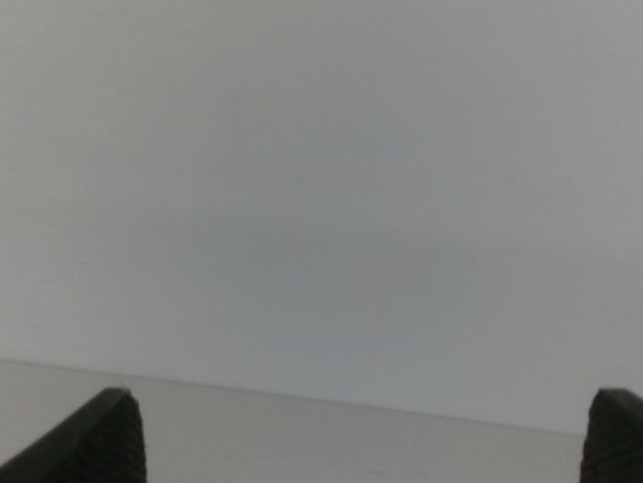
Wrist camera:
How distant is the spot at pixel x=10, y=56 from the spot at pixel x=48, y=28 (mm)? 44 mm
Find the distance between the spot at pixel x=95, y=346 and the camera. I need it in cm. 70.0 cm
